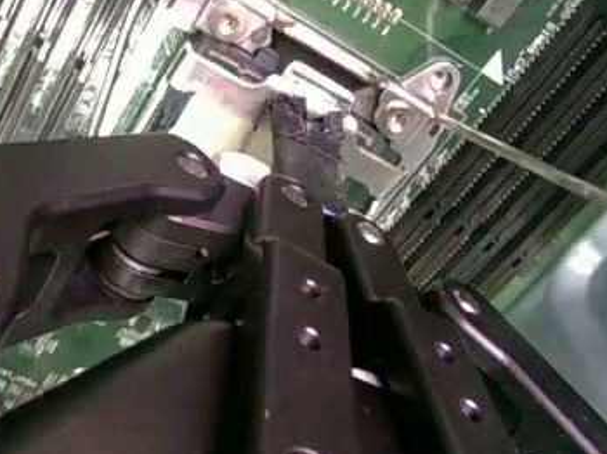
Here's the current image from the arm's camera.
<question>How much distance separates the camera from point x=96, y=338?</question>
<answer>20.2 cm or so.</answer>
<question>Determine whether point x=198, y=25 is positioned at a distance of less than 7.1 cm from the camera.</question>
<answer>Nope</answer>
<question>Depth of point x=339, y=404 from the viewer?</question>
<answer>That's 7.6 cm.</answer>
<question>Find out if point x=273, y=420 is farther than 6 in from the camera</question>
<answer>Nope</answer>
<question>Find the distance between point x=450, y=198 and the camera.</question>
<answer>Approximately 18.2 cm.</answer>
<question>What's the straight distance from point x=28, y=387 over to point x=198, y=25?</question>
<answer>About 13.0 cm, straight-line.</answer>
